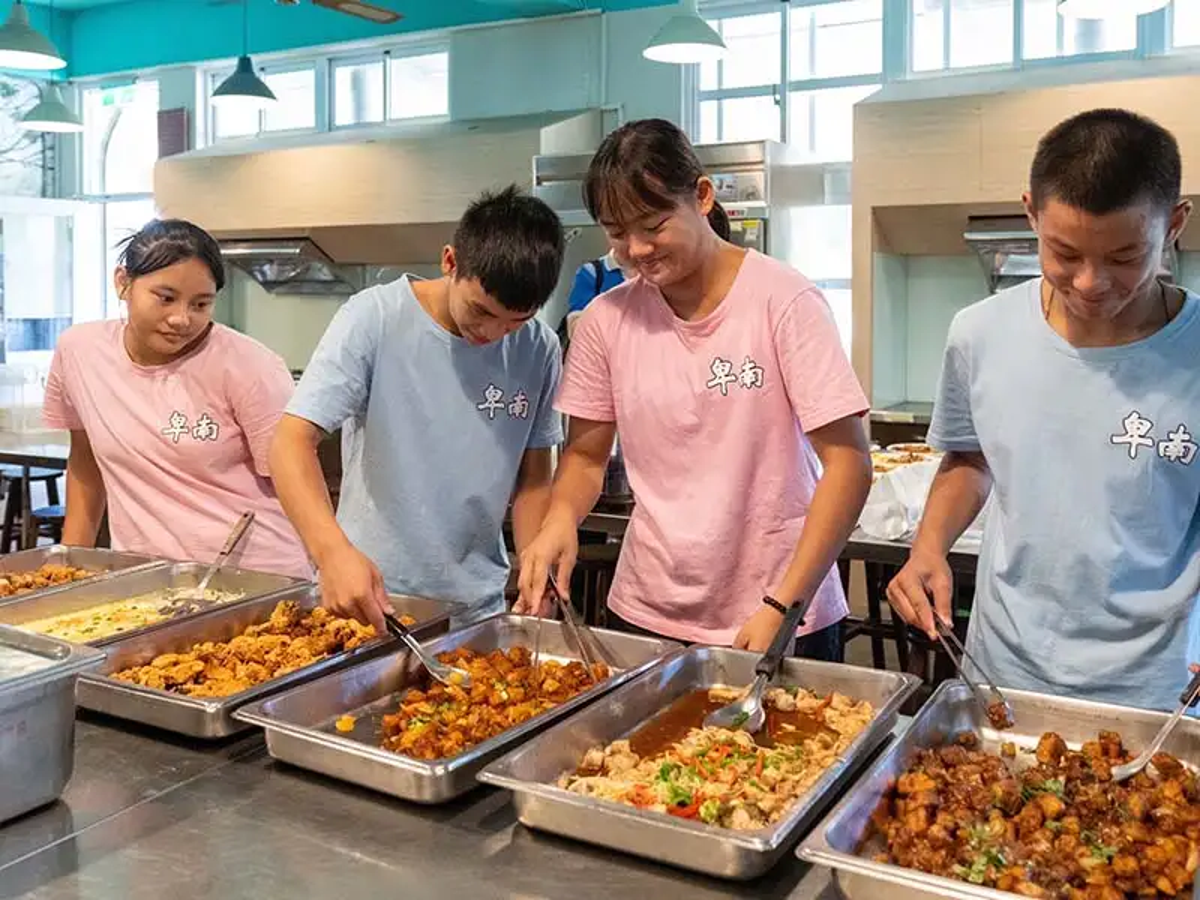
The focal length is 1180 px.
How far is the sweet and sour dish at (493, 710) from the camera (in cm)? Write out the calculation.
Edge pixels: (404, 756), (600, 662)
True size: about 29.5 cm
Size in pixels = sqrt((600 - 404)^2 + (756 - 662)^2) = 217 px
Distance from the camera = focal length * true size / size in pixels = 1180 * 29.5 / 217 = 160.4 cm
